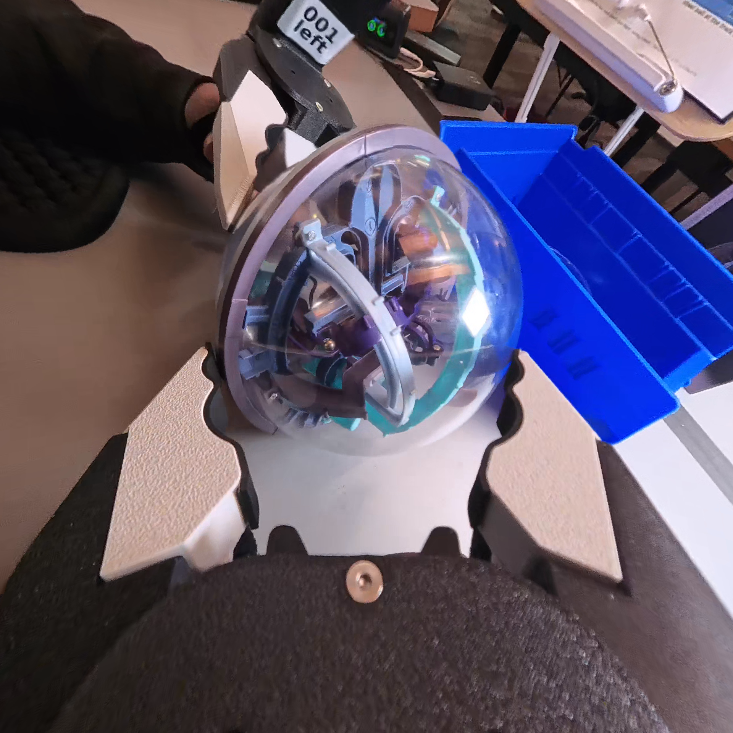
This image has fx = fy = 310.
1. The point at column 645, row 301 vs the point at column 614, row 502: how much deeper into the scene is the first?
27.6cm.
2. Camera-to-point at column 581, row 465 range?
7.4cm.
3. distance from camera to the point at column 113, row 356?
20.6cm.
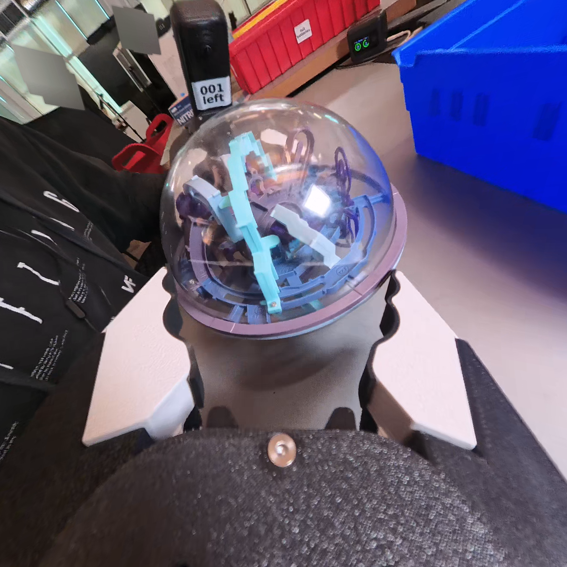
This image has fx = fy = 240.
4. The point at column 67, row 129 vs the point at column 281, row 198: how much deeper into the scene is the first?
86.9cm.
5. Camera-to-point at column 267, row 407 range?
18.7cm.
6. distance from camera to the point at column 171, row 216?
13.7cm.
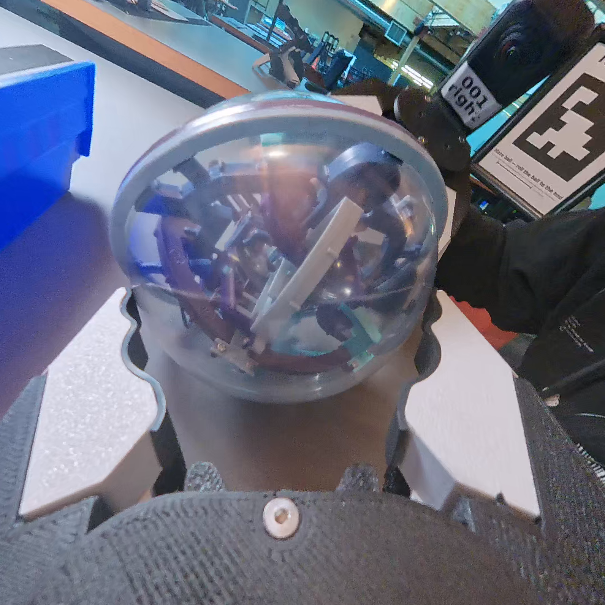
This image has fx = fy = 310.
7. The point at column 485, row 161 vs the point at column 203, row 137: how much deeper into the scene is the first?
67.7cm.
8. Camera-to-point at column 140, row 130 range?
40.2cm.
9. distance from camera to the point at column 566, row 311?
35.2cm.
